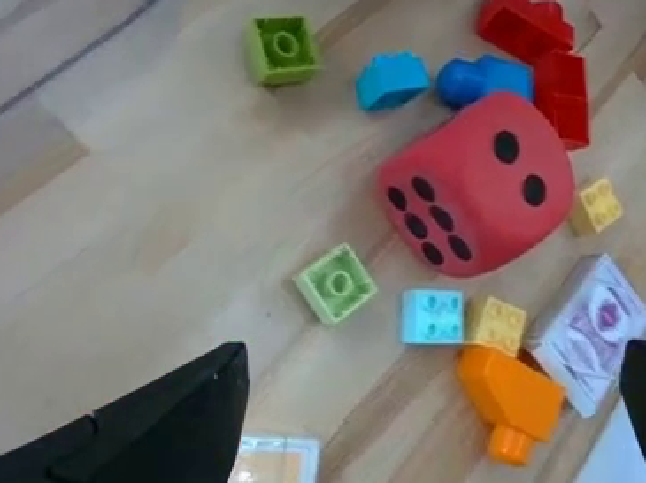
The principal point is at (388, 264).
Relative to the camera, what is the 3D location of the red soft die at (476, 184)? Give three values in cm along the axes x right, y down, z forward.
(4.4, -4.0, 28.9)
